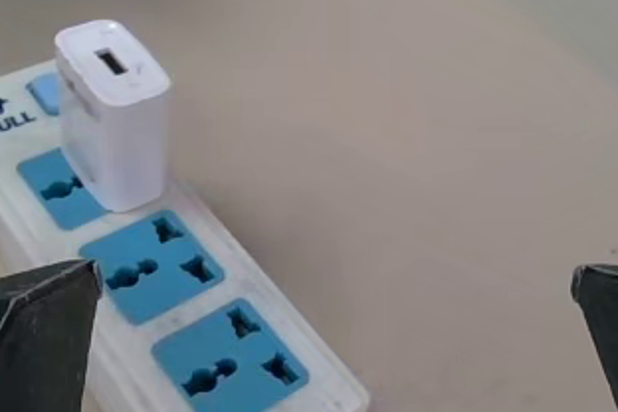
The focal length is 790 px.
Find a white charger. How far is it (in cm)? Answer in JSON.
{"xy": [113, 100], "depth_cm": 22.2}
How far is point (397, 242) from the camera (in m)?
0.31
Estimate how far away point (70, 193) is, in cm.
26.1
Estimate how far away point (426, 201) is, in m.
0.33
